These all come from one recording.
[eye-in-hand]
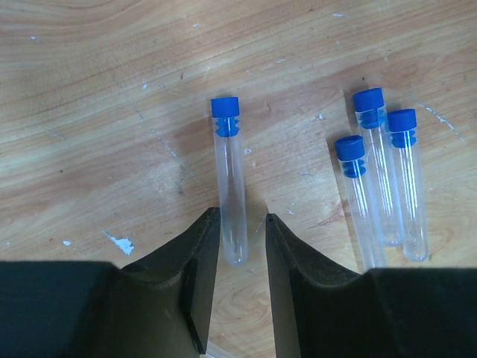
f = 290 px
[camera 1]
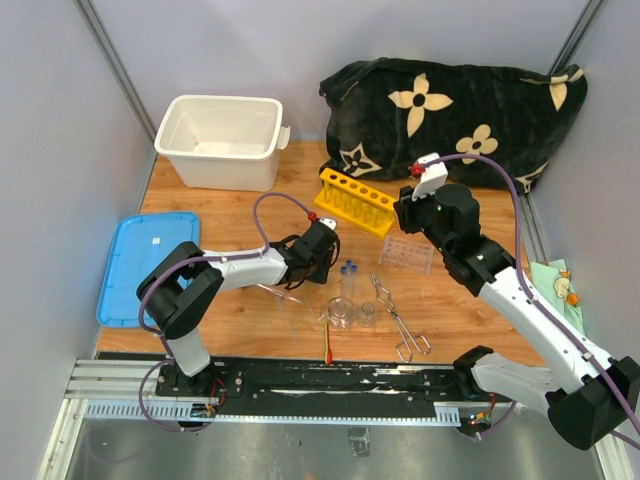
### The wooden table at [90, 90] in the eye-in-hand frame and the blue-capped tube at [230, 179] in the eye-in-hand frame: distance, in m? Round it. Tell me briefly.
0.08 m or so.

